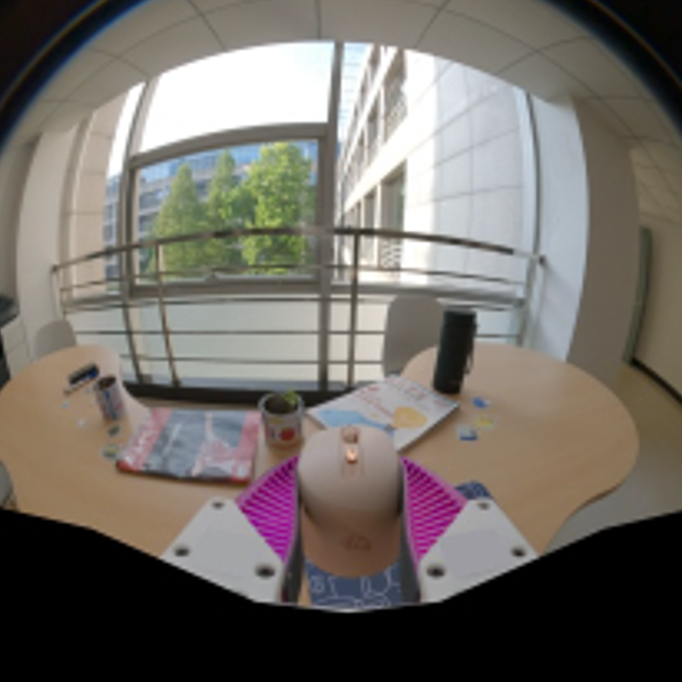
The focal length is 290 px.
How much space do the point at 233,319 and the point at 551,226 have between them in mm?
2355

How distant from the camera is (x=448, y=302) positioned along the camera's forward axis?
6.344 ft

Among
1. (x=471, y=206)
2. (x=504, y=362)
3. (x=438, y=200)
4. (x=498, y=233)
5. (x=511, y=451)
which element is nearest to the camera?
(x=511, y=451)

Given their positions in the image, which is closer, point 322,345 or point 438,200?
point 322,345

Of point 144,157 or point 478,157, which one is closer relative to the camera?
point 144,157

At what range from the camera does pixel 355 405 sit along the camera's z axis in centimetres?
62.7

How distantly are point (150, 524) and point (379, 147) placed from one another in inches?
106.04

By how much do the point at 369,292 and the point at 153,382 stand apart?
5.806 ft

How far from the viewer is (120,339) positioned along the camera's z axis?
1845 millimetres

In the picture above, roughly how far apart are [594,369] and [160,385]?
10.895 ft

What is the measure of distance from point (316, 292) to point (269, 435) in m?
1.451

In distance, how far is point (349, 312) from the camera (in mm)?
1860

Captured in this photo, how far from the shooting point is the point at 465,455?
1.585ft

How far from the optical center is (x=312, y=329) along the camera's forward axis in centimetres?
190.6

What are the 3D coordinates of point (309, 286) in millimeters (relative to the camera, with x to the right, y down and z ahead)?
(-204, -354, 1847)

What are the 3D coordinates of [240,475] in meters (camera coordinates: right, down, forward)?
(-0.167, 0.219, 0.420)

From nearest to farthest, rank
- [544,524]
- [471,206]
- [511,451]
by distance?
[544,524] → [511,451] → [471,206]

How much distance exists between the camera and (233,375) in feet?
6.524

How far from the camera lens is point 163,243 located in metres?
1.555

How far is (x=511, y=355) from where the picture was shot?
0.940m

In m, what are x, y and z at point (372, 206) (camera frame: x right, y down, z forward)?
(0.220, -0.962, 1.914)

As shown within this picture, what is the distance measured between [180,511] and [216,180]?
6.238 feet

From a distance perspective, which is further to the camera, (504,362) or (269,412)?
(504,362)
